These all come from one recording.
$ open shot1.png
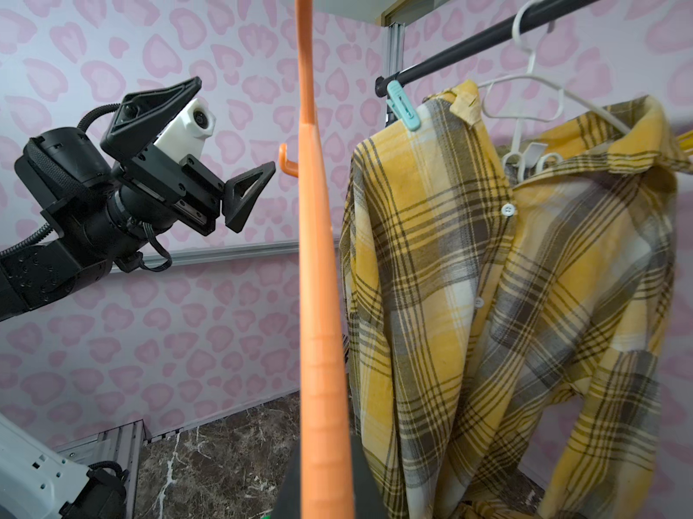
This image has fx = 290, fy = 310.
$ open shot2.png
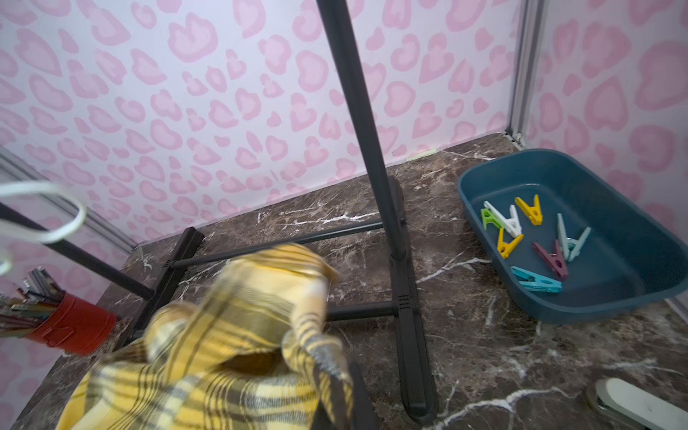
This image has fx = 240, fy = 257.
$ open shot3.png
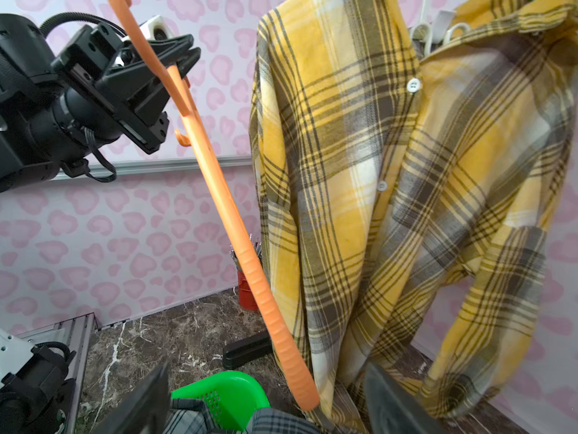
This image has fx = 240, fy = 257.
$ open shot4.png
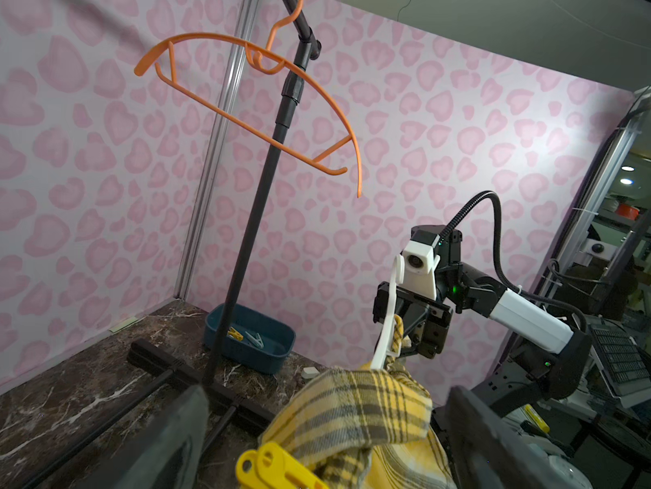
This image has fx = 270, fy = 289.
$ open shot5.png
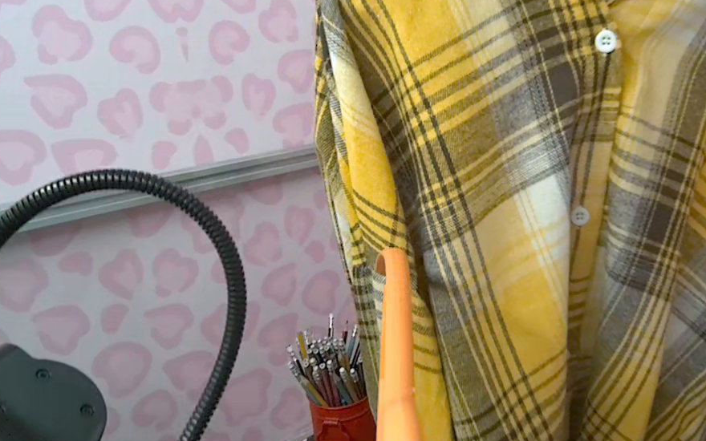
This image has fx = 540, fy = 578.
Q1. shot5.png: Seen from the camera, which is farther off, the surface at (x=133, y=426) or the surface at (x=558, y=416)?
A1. surface at (x=133, y=426)

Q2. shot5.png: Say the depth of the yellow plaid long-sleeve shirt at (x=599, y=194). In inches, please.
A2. 13.5

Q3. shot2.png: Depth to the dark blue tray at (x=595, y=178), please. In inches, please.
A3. 12.7

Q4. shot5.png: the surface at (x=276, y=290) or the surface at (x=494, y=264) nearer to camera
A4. surface at (x=494, y=264)

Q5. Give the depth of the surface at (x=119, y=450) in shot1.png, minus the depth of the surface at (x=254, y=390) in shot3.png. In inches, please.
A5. 8.6

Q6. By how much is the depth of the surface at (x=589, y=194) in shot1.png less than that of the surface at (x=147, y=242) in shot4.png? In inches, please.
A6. 15.1

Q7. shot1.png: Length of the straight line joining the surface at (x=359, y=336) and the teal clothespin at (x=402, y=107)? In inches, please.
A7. 9.5

